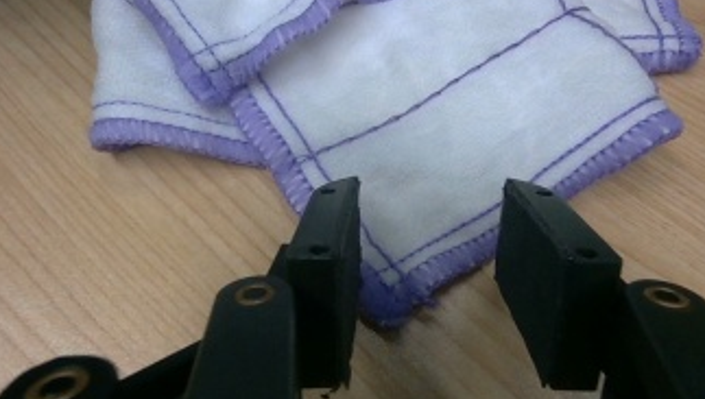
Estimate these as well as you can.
[INFO] camera range to the cloth at 446,155: 120 millimeters
[INFO] viewer distance to point 44,197: 123 millimeters
[INFO] point 603,317 z-depth: 67 millimeters
[INFO] camera range to point 677,105: 136 millimeters
[INFO] point 49,295 z-depth: 110 millimeters
